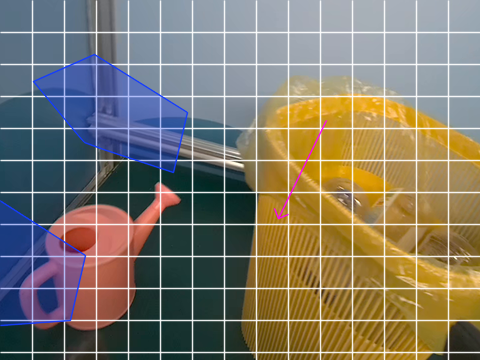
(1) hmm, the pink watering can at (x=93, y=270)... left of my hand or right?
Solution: left
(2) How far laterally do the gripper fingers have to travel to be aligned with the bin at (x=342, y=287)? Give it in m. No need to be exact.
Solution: 0.06 m to the right
